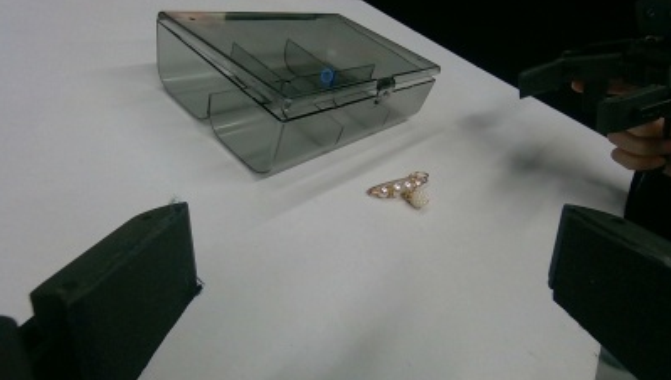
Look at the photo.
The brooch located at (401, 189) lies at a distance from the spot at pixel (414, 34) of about 417 millimetres.
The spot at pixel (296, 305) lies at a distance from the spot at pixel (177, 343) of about 51 millimetres.
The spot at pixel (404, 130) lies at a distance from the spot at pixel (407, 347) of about 204 millimetres.
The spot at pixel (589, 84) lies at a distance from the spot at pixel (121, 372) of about 389 millimetres.
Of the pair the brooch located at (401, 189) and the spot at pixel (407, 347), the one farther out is the brooch located at (401, 189).
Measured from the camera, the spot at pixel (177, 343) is 139 millimetres away.
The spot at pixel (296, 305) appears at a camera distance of 167 millimetres.
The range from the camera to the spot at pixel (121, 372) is 63 millimetres.
